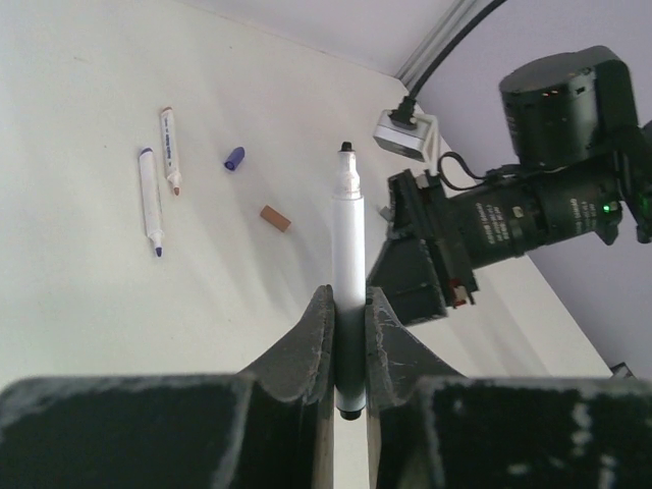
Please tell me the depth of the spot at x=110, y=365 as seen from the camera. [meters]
Looking through the camera, the spot at x=110, y=365 is about 0.28 m away.

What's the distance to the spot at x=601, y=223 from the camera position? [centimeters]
The estimated depth of the spot at x=601, y=223 from the camera is 27 cm.

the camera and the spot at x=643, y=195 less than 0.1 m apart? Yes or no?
No

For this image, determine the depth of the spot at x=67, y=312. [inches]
From where the picture was taken, the spot at x=67, y=312 is about 11 in away.

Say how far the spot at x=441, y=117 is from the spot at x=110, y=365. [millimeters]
Straight-line distance, the spot at x=441, y=117 to the spot at x=110, y=365: 834 mm.

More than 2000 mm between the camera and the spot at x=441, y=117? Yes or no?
No

